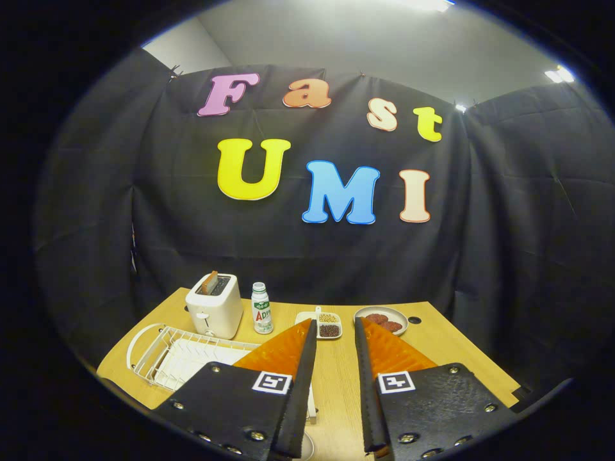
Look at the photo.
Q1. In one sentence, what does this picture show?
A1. A gripper with orange fingers faces a wooden table holding a toaster, a bottle, a rack and some dishes, with colourful letters on a black curtain behind.

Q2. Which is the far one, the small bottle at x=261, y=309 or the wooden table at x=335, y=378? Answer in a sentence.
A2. Of the small bottle at x=261, y=309 and the wooden table at x=335, y=378, the more remote from the camera is the small bottle.

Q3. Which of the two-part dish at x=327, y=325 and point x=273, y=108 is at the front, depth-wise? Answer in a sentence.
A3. From the camera's viewpoint, the closer of the two-part dish at x=327, y=325 and point x=273, y=108 is the two-part dish at x=327, y=325.

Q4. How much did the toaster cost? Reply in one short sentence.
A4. I can't tell the toaster's price from the photo.

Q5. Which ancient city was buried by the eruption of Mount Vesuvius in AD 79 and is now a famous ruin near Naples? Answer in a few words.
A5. Pompeii

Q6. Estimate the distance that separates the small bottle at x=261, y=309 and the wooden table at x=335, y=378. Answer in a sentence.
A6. The distance of the small bottle at x=261, y=309 from the wooden table at x=335, y=378 is about 293 mm.

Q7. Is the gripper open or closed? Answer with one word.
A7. Open

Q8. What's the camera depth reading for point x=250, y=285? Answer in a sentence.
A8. The camera sees point x=250, y=285 at a depth of 903 mm.

